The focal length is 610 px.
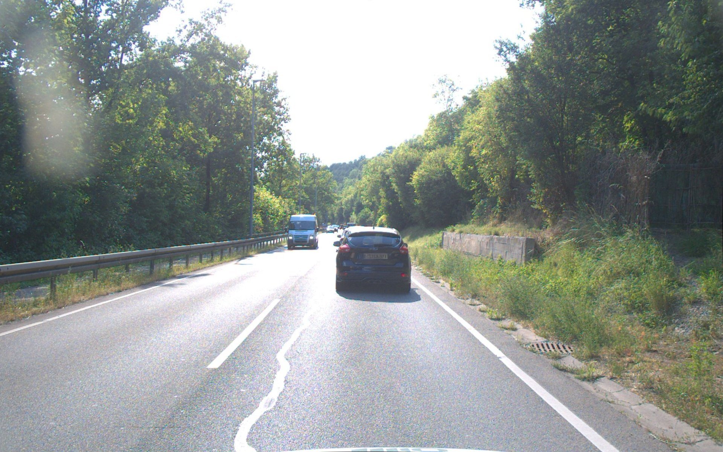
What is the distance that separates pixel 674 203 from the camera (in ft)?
42.8

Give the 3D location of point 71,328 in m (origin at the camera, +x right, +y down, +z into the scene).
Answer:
(-4.30, 1.47, 8.83)

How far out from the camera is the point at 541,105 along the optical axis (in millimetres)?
17985

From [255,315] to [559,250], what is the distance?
8383 mm

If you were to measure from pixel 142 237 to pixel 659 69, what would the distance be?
21606 millimetres

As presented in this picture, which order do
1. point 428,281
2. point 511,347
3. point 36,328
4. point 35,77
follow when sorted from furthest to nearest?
point 35,77 > point 428,281 > point 36,328 > point 511,347

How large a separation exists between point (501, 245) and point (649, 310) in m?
10.2

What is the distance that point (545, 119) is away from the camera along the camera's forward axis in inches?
717

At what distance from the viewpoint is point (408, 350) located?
24.2 ft

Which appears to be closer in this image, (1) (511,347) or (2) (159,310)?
(1) (511,347)

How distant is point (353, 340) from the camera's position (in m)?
8.00

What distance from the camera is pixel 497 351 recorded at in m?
7.52

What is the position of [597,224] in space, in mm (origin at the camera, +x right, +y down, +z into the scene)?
(5356, 51, 14186)

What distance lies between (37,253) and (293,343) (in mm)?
13089

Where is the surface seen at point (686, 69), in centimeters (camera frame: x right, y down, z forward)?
(607, -277, 1155)

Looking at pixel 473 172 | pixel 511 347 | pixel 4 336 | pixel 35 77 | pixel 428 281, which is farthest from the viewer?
pixel 473 172

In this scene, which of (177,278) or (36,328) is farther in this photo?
(177,278)

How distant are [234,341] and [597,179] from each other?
1128 centimetres

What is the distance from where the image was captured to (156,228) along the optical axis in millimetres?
29509

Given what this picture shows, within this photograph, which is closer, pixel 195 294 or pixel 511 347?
pixel 511 347

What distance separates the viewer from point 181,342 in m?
7.92

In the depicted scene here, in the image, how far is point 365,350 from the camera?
7.47 meters

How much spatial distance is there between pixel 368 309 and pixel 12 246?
12.9 metres
